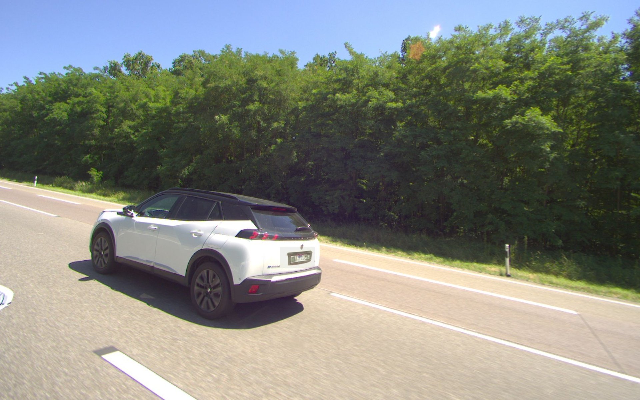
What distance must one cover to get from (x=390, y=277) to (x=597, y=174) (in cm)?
1845

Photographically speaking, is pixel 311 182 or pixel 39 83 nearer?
pixel 311 182

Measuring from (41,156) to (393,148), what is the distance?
58.0 m

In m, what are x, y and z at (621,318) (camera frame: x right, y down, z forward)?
(6.78, 2.37, 7.44)

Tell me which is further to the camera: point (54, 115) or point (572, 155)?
point (54, 115)

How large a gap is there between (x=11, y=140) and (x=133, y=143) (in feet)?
127

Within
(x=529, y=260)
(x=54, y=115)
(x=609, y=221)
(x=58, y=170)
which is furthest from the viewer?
(x=58, y=170)

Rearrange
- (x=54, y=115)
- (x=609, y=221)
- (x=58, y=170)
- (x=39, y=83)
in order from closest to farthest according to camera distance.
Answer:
(x=609, y=221) → (x=54, y=115) → (x=58, y=170) → (x=39, y=83)

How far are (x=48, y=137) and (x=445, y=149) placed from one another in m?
53.2

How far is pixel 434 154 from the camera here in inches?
681

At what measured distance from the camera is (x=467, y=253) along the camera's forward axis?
16413 mm

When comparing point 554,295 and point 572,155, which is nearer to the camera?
point 554,295

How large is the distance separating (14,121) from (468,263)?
71.1m

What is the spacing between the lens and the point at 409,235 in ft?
63.8

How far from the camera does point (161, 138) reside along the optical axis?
119 ft

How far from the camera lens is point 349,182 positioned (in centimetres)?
2367

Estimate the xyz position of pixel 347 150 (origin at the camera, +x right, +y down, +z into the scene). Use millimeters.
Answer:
(1819, -3999, 23211)

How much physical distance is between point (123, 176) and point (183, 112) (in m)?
15.6

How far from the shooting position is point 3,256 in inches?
227

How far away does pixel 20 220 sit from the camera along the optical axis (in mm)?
10153

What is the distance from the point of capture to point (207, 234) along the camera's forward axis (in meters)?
4.18

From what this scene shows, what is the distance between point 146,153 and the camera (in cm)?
3546

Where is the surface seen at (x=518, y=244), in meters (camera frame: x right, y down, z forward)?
(10.91, 1.89, 18.23)
